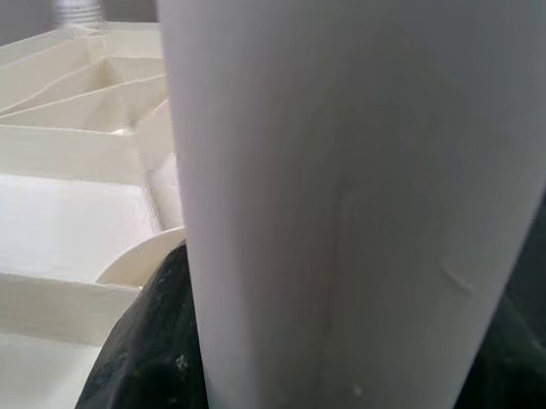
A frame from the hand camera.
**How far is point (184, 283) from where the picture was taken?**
2.6 inches, roughly.

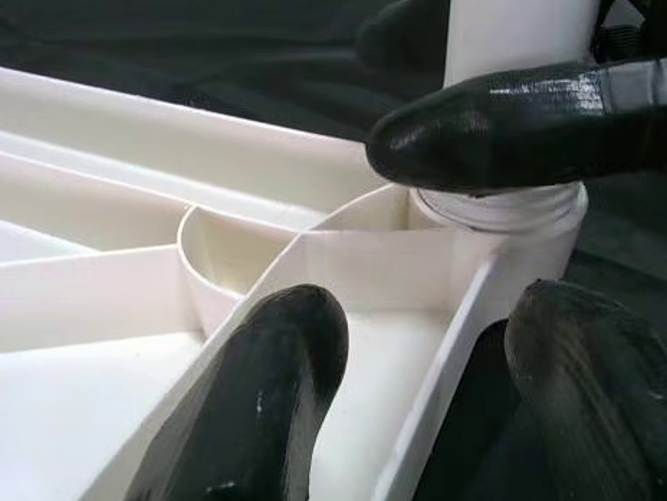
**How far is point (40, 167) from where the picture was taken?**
7.1 inches, roughly.

